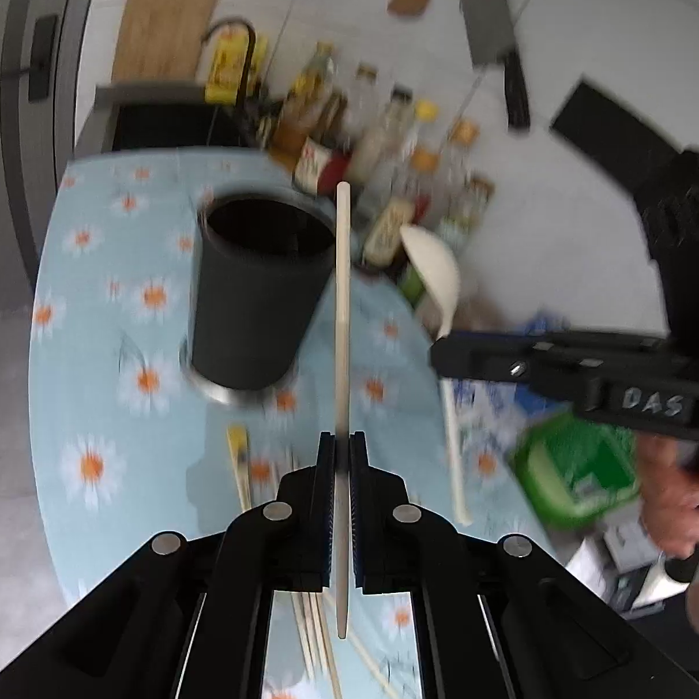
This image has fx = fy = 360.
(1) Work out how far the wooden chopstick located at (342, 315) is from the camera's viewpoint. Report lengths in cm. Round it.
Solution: 15
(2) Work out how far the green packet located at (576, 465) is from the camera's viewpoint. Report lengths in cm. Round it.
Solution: 32
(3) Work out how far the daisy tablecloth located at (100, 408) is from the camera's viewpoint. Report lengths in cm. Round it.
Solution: 26
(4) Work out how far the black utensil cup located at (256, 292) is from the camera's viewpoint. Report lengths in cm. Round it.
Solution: 22
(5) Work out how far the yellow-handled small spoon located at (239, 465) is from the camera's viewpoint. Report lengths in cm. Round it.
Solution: 28
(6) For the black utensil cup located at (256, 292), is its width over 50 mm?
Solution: yes
